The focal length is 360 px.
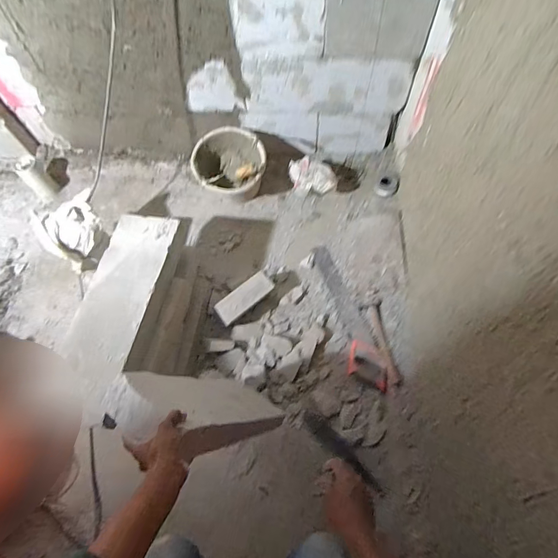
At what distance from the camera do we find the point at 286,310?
4.159 ft

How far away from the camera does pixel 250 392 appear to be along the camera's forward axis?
3.301ft

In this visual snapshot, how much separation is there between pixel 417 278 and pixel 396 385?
338 millimetres

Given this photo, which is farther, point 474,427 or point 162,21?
point 162,21

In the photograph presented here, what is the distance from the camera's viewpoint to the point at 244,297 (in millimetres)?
1168

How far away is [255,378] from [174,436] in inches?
23.60

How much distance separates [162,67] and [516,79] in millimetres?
1102

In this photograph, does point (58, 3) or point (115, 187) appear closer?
point (58, 3)

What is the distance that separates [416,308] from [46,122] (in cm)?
160.6

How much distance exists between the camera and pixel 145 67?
1242 millimetres

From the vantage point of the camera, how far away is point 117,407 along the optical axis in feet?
2.235

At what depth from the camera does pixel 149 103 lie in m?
1.384

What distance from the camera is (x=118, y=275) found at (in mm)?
1014

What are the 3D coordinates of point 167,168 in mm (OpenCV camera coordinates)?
(-483, -479, 1557)

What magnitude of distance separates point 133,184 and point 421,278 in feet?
4.061

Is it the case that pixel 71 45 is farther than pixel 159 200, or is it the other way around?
pixel 159 200

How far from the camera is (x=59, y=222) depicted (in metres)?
1.144

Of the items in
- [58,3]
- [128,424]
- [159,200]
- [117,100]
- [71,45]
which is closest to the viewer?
[128,424]

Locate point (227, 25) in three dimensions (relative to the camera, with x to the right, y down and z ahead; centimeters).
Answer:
(-15.8, -78.7, 111.4)

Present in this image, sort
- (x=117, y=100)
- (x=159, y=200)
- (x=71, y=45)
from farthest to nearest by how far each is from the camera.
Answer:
(x=159, y=200) → (x=117, y=100) → (x=71, y=45)

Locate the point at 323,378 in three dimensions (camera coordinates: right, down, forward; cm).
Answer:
(14.2, 32.0, 116.1)

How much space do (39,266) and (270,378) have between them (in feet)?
3.372

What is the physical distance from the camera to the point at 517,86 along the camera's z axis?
0.612 metres
